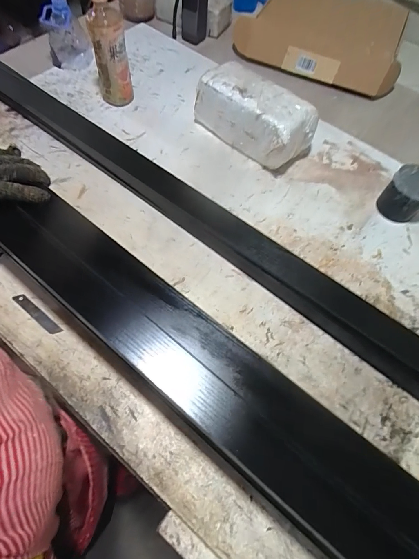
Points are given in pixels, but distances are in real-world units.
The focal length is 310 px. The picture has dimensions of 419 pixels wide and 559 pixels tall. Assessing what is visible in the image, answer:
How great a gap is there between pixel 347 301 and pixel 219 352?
24.2cm

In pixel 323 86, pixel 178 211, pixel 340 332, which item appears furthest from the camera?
pixel 323 86

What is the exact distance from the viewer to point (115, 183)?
65.1 centimetres

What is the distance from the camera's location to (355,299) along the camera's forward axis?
0.498 metres

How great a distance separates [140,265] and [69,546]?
0.372 metres

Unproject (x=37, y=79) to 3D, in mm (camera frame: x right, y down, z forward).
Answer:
(-452, -520, 842)

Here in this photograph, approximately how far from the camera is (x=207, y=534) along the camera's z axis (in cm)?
35.9

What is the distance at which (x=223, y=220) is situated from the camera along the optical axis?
555mm

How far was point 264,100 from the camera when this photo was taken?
644 millimetres

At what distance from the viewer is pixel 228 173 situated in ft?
2.278

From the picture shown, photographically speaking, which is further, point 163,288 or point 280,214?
point 280,214

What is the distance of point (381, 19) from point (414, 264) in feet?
2.200

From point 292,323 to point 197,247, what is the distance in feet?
0.713

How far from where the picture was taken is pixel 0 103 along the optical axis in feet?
2.463

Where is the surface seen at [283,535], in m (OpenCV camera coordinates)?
(0.092, 0.320, 0.369)

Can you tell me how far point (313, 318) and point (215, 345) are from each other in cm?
21.4

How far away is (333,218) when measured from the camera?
655 millimetres

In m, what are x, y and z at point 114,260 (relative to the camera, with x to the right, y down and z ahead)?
(-0.134, -0.026, 0.433)

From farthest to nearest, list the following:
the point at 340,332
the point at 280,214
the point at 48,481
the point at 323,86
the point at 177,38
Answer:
1. the point at 177,38
2. the point at 323,86
3. the point at 280,214
4. the point at 340,332
5. the point at 48,481

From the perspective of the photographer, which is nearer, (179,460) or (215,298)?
(179,460)

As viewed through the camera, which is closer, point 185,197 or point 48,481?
point 48,481

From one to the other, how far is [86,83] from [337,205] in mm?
695

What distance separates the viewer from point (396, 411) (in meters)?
0.468
